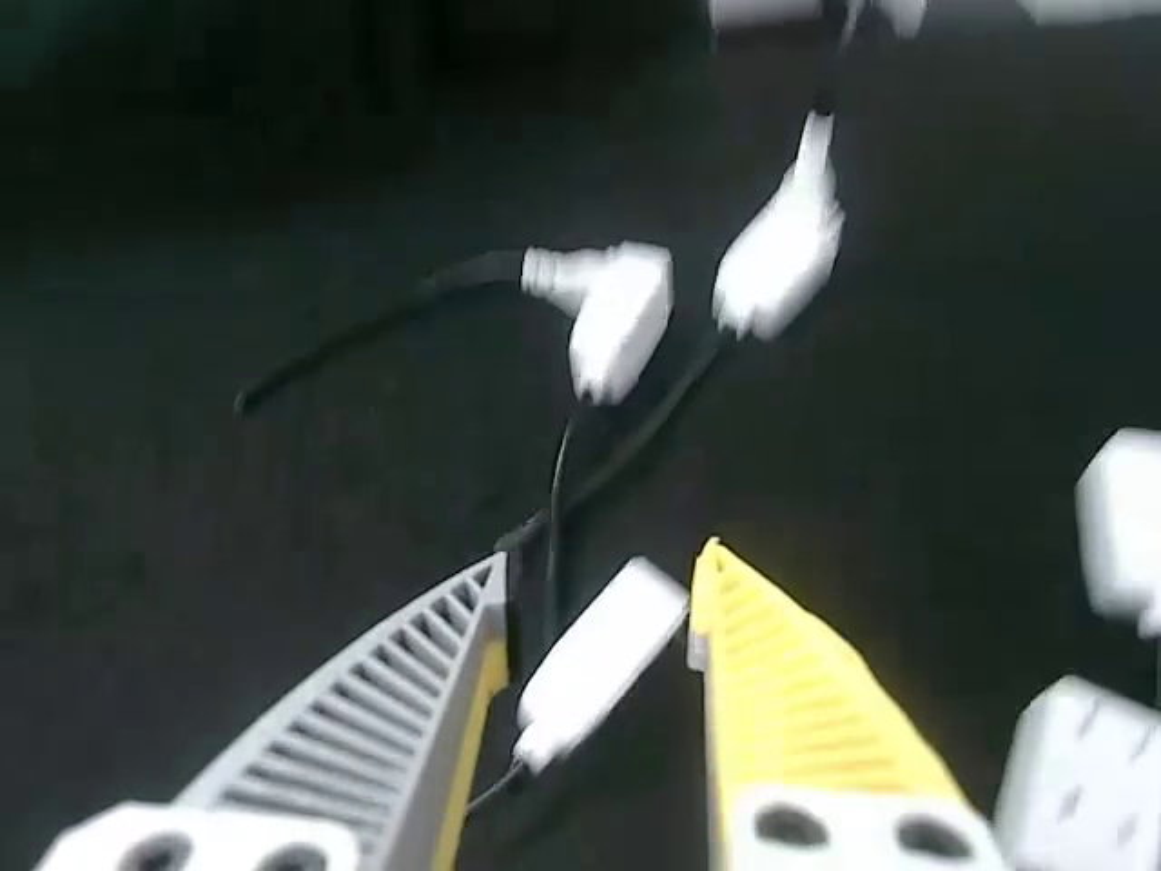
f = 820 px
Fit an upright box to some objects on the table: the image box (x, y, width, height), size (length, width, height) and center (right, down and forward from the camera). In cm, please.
1. white cable connector: [513, 557, 175, 218]; [6.0, 2.1, 2.0]; [0.4, 6.4, 22.6] cm
2. white cable connector: [521, 243, 152, 162]; [7.7, 5.2, 2.6]; [0.7, -4.9, 29.9] cm
3. white cable connector: [713, 114, 131, 225]; [6.7, 3.1, 4.2]; [7.5, -7.1, 30.1] cm

